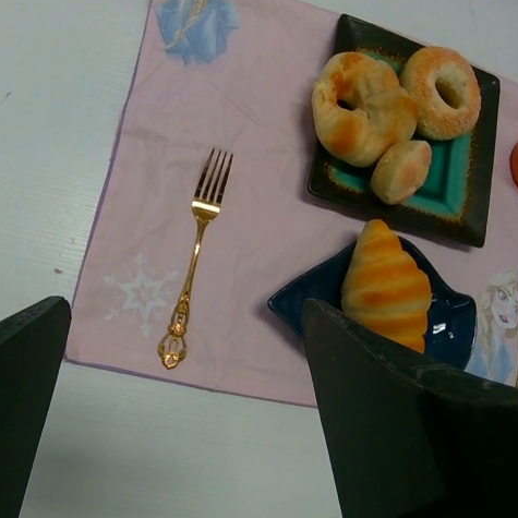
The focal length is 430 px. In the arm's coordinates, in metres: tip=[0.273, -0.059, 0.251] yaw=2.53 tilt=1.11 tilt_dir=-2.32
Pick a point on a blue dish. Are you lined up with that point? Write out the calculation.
Blue dish: pixel (453, 310)
Where the gripper would land if lowered straight down: (125, 332)
Gap right in the image ≈ 0.314 m
Gap up in the image ≈ 0.023 m
Image right, in the arm's axes = (cos(yaw), sin(yaw)) = (cos(2.53), sin(2.53)) = (-0.819, 0.574)
Image up, in the arm's axes = (-sin(yaw), cos(yaw)) = (-0.574, -0.819)
Move = gap right × image right + gap up × image up = 0.314 × (-0.819, 0.574) + 0.023 × (-0.574, -0.819) = (-0.270, 0.161) m
New position = tip + move = (0.273, -0.059) + (-0.270, 0.161) = (0.003, 0.102) m
Length of the move = √((-0.270)² + 0.161²) = 0.314 m
Lined up (within 0.02 m)? 0.314 ≥ 0.02, so no
